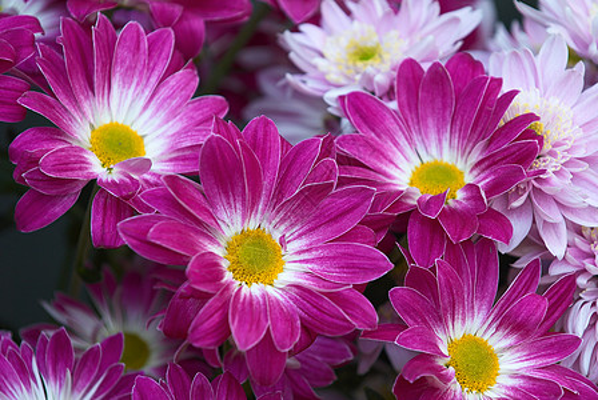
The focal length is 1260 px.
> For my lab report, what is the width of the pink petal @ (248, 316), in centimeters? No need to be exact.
1 cm
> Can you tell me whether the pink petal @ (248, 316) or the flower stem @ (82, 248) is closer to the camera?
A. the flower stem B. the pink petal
B
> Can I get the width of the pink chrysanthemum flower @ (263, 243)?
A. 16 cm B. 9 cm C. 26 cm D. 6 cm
D
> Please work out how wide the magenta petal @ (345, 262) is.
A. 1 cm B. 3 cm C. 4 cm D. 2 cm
A
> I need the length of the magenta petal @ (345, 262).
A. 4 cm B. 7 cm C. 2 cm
C
